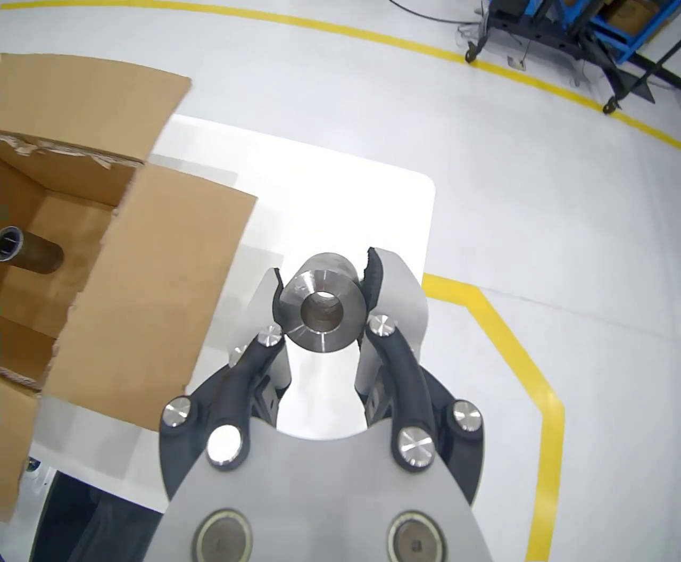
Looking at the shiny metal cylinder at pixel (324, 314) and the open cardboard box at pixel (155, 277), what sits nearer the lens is the shiny metal cylinder.
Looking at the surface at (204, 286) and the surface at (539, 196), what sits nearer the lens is the surface at (204, 286).
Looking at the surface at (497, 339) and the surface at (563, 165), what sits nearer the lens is the surface at (497, 339).
